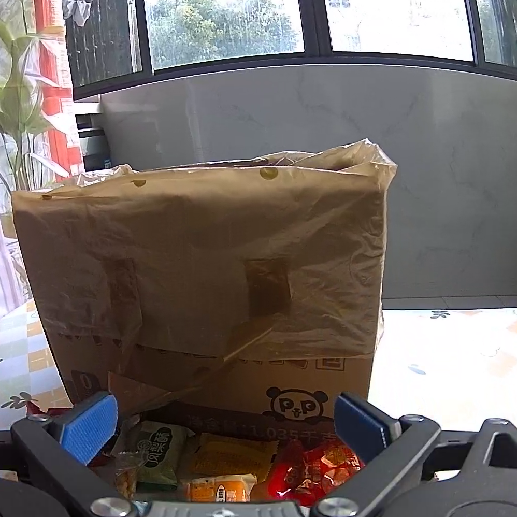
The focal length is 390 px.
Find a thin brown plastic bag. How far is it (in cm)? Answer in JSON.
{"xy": [278, 229], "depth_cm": 22.6}
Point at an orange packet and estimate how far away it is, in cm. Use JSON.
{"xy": [221, 491], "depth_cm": 24.3}
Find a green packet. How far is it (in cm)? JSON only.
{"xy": [157, 452], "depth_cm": 29.9}
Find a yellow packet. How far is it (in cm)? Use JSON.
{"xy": [234, 452], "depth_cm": 29.9}
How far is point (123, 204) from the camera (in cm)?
25.0
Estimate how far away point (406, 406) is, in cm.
33.0
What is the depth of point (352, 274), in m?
0.23
